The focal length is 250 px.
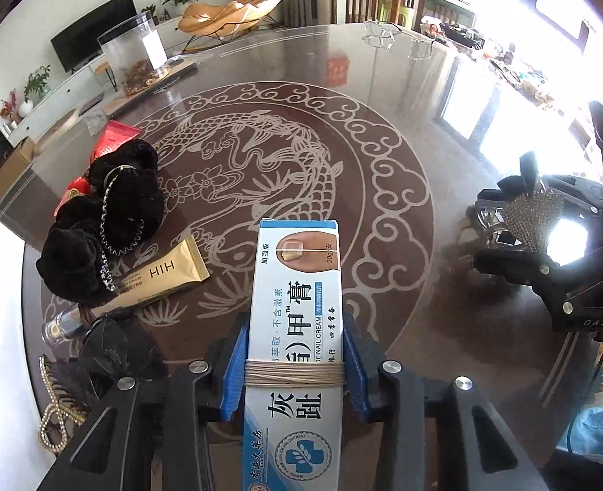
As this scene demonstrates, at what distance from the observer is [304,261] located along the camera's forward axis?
0.391ft

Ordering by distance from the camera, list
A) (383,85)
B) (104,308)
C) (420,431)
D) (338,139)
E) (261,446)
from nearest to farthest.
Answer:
(420,431) < (261,446) < (104,308) < (338,139) < (383,85)

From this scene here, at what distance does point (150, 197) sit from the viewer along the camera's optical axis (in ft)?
0.446

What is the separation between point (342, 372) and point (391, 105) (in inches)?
10.02

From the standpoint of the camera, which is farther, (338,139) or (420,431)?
(338,139)

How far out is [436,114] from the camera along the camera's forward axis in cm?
22.3

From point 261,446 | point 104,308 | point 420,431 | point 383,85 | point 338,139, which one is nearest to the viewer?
point 420,431

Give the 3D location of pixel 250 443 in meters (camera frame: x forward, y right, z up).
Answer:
(0.080, -0.021, -0.083)

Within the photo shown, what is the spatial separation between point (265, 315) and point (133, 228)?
0.103m

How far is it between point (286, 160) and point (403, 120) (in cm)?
13.3

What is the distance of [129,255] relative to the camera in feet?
0.484

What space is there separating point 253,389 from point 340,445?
0.045 meters

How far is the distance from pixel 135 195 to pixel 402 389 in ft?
0.552

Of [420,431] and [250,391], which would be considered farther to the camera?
[250,391]

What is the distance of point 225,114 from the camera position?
0.218m

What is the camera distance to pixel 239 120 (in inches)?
8.32

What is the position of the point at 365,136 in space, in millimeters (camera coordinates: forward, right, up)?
(198, 56, 94)

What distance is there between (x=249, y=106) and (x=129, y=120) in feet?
0.555

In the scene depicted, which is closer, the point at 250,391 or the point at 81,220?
the point at 250,391

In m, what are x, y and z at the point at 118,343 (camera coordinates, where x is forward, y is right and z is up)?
(0.099, -0.097, -0.051)

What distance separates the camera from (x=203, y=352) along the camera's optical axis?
12.0 centimetres

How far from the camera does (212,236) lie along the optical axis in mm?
153

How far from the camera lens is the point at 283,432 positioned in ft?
0.270
